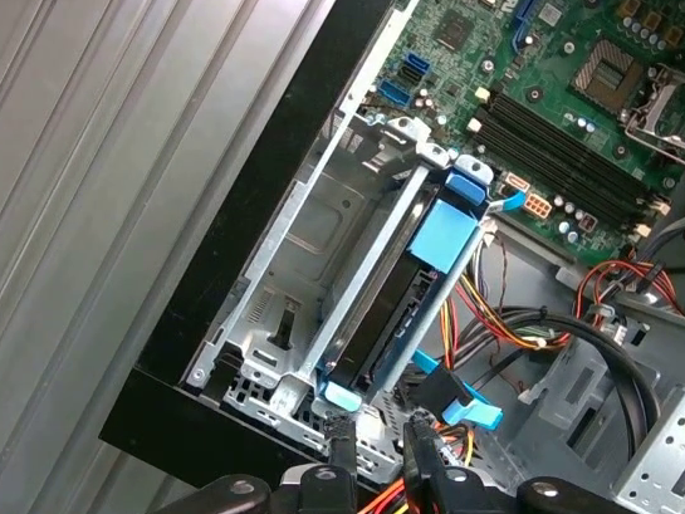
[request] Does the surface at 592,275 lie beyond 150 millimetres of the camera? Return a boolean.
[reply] true
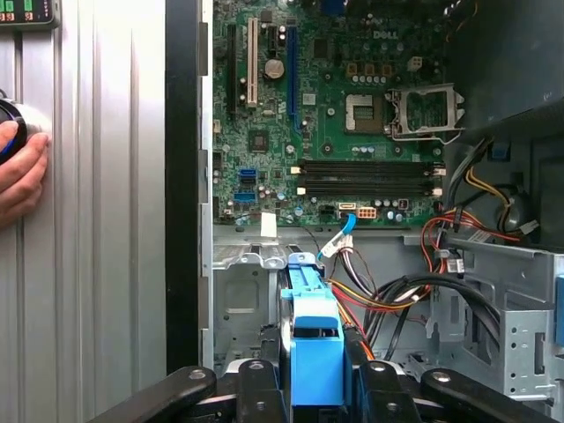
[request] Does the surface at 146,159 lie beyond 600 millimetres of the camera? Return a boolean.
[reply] false
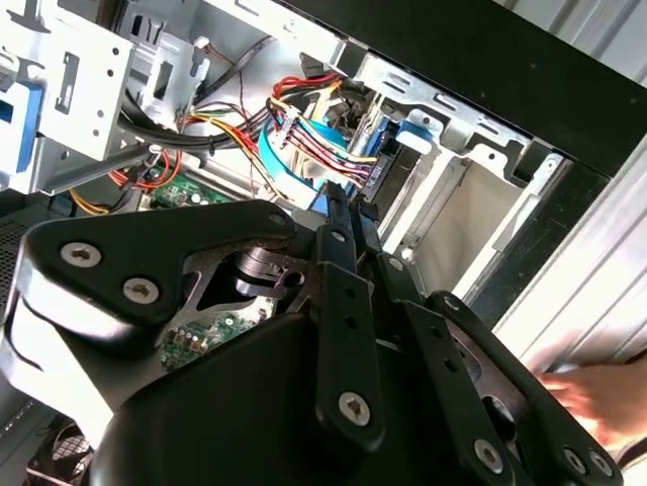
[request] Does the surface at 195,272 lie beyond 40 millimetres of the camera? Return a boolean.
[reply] true
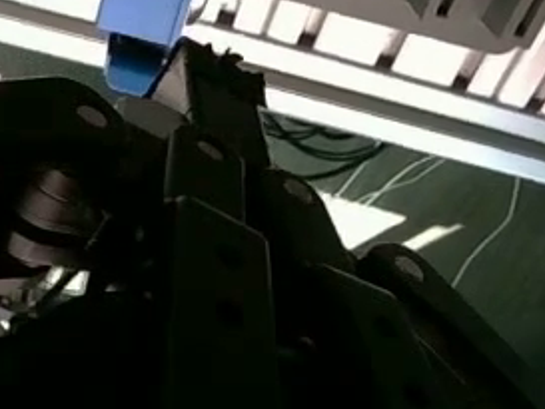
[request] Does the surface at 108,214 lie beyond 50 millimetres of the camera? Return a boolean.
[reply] true
